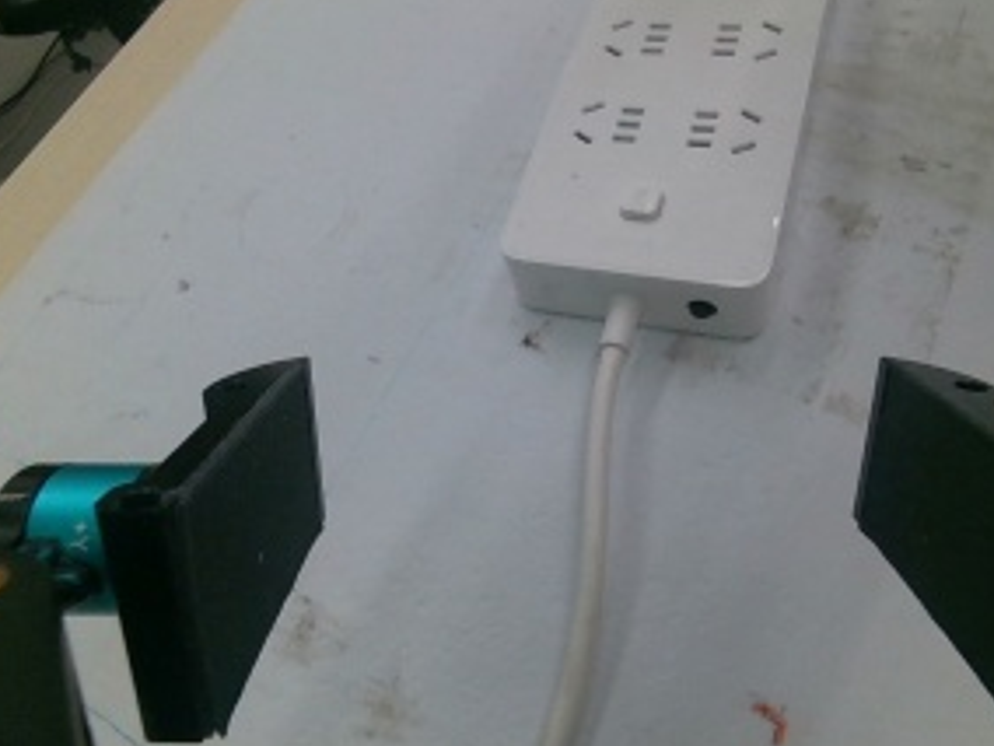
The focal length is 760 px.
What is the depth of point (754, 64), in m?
0.258
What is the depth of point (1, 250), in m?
0.370
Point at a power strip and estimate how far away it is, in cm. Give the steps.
Location: (649, 211)
Edges: (547, 116), (791, 163)
Span in pixels = sqrt((791 - 547)^2 + (163 - 116)^2) = 248 px
Actual span: about 8.5 cm
Depth = focal length * actual span / span in pixels = 760 * 8.5 / 248 = 26.0 cm
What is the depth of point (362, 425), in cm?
26.3
